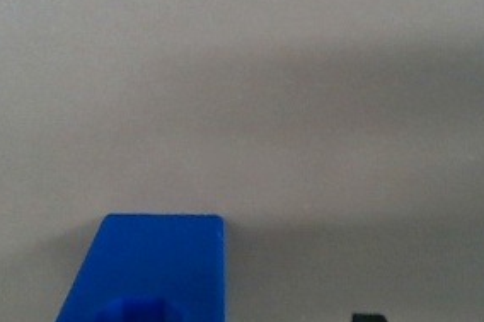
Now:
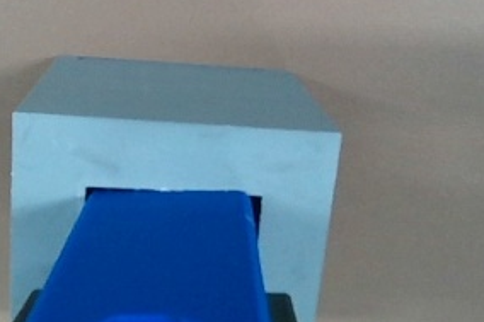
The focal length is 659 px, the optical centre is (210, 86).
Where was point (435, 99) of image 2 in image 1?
out of view
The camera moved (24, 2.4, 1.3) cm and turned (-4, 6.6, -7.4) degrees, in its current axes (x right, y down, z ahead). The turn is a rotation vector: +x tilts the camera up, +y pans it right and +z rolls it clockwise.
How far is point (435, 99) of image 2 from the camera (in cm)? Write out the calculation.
Same point in image 1: out of view, so can't triangulate
Depth by eye ~ 26.7 cm
